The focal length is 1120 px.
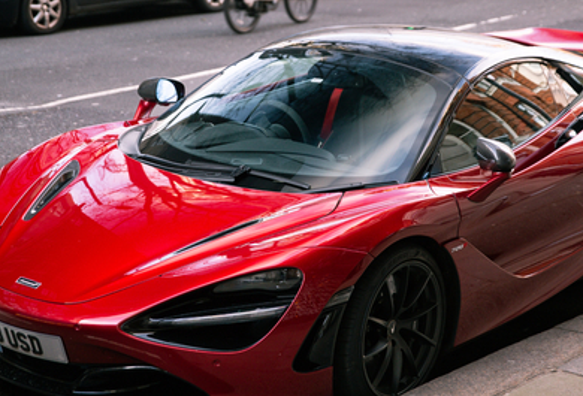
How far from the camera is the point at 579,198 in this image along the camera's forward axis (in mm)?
4688

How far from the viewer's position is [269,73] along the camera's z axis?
4.84 m

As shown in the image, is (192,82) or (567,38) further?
(192,82)

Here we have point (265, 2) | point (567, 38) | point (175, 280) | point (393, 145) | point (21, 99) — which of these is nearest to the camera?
point (175, 280)

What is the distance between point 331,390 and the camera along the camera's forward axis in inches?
148

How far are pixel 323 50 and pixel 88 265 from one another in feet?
5.22

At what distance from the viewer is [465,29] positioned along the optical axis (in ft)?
41.2

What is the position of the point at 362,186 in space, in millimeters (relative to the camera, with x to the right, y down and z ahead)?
(259, -44, 4095)

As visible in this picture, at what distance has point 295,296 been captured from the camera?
3603 millimetres

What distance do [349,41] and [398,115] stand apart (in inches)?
26.0

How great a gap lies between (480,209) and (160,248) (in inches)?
49.0

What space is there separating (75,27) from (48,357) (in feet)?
35.8

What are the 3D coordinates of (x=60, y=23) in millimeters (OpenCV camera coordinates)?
(-2814, -2131, 13659)

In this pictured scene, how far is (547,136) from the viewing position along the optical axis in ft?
15.3

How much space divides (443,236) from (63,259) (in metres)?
1.34

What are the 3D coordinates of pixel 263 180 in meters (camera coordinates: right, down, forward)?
(-0.10, -0.07, 4.18)

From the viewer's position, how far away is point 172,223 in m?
3.89

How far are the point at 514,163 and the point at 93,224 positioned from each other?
1.58 meters

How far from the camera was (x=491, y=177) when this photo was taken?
431 centimetres

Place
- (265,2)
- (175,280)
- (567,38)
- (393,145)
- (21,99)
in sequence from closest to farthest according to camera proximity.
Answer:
(175,280)
(393,145)
(567,38)
(21,99)
(265,2)

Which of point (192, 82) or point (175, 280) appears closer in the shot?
point (175, 280)

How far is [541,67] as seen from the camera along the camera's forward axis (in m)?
4.93
